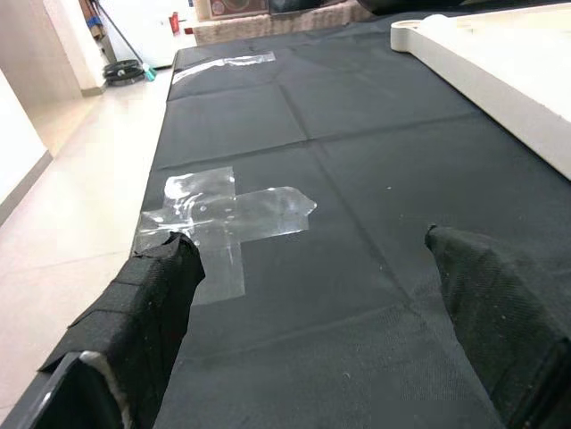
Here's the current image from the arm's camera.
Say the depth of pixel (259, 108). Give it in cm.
45.6 cm.

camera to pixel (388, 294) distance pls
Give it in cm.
20.4 cm.

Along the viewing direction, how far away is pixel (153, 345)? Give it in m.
0.073 m.

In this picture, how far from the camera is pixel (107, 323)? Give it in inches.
2.5 in.

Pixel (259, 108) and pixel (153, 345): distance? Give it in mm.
414 mm.

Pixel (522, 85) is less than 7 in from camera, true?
No.

